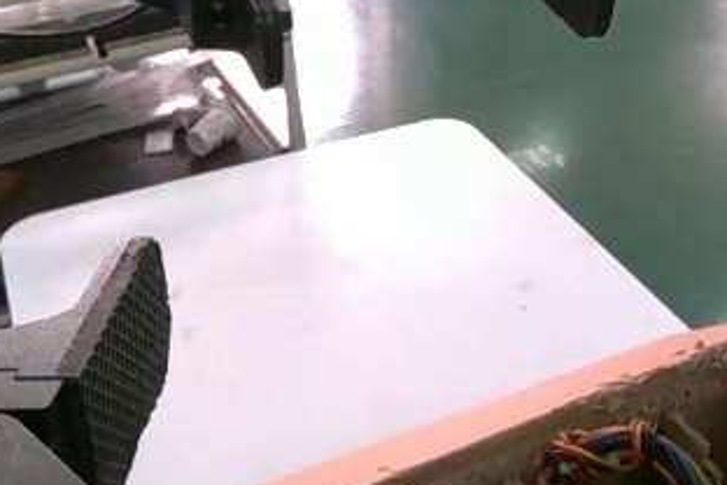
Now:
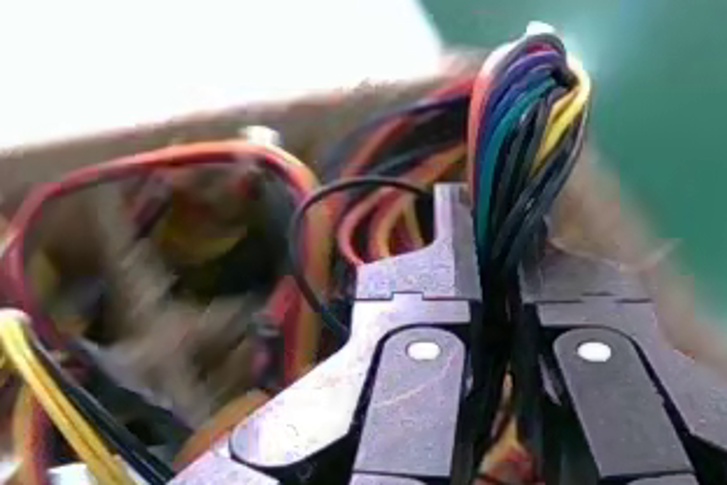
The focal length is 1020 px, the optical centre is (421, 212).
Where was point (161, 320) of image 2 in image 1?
out of view
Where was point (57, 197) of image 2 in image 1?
out of view
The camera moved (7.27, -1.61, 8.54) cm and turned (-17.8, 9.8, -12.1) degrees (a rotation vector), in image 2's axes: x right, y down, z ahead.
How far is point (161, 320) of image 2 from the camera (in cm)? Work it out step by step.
Same point in image 1: out of view, so can't triangulate
Depth ≈ 37.9 cm
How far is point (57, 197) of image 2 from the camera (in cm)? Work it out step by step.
Same point in image 1: out of view, so can't triangulate
Depth ≈ 39.4 cm
